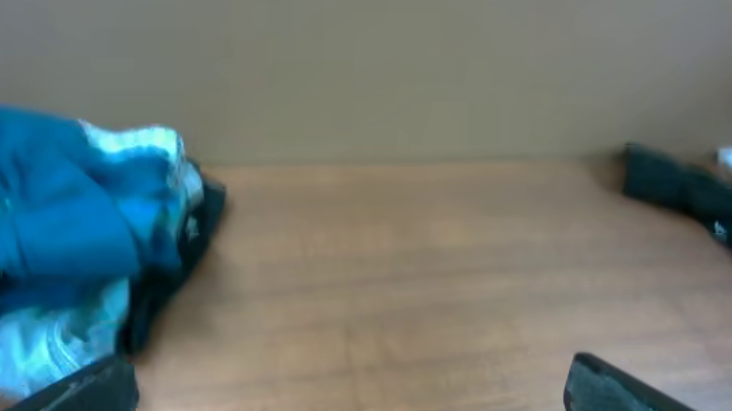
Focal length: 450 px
Query: Tell me how far into the scene pixel column 220, row 117 sits, measured from the camera. Measure in metres.
Result: 0.560 m, roughly.
Query: How far back from the lens is pixel column 387, row 402, in metres?
Result: Depth: 0.362 m.
Query: Which of pixel column 230, row 122 and pixel column 213, row 313 is at the greater distance from the camera?
Result: Pixel column 230, row 122 sits farther back.
Query: How far into the scene is pixel column 398, row 369, counting from the camera, in metres?
Result: 0.389 m, roughly.
Query: In this picture, how far from the camera is pixel column 368, row 273, in metres?
Result: The camera is 0.479 m from pixel column 368, row 273.
